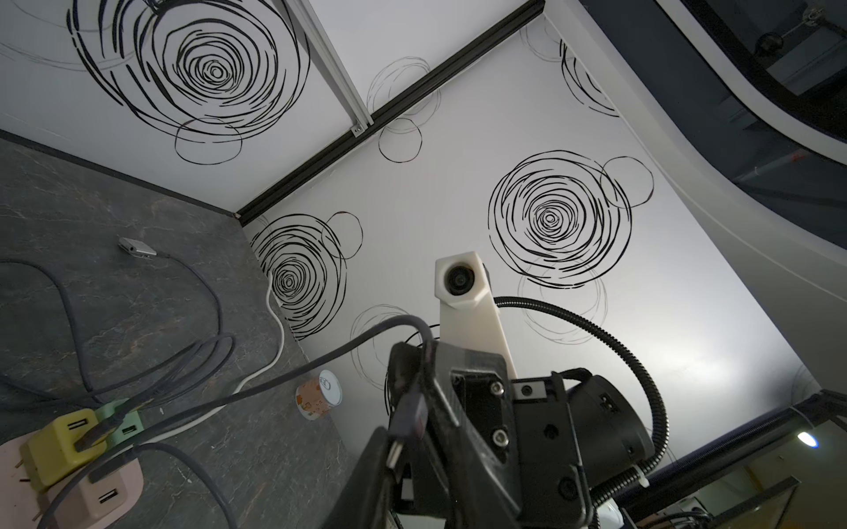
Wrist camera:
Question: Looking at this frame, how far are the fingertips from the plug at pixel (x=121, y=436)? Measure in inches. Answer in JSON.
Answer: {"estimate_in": 13.3}

